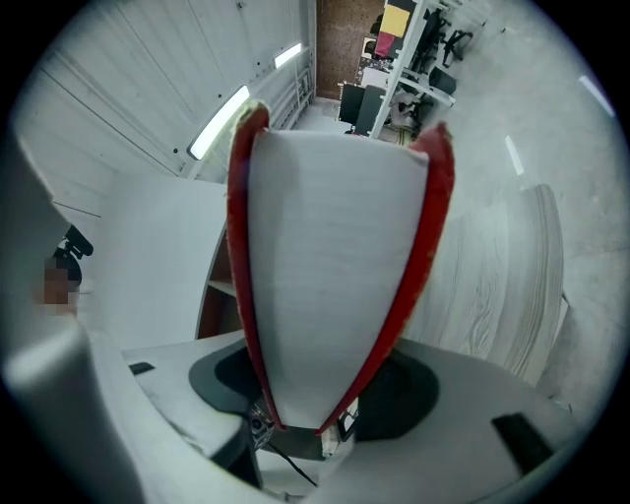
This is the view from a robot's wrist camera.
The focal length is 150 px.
Work out how far the surface at <288, 348> is from the camera's viewpoint. [inches] Digits only.
2.6
What's the camera depth reading for the surface at <341, 339> in inches? Digits only.
2.5
Tell me the distance from the viewpoint to the book at <336, 245>. [inches] Digits only. Don't guess: give 'absent' if it isn't shown.
2.0
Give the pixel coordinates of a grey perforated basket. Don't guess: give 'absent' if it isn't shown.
absent
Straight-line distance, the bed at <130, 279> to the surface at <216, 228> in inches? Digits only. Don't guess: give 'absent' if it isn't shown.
absent
